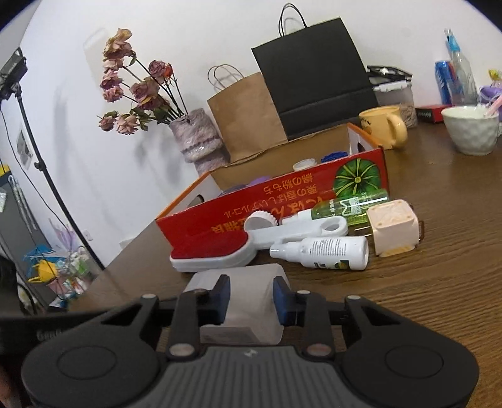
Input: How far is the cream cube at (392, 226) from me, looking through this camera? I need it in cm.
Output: 17.0 cm
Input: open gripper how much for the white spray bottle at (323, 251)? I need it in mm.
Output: 28 mm
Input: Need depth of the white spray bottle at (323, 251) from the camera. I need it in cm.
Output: 19.5 cm
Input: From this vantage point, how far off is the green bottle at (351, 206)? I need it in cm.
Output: 23.0 cm
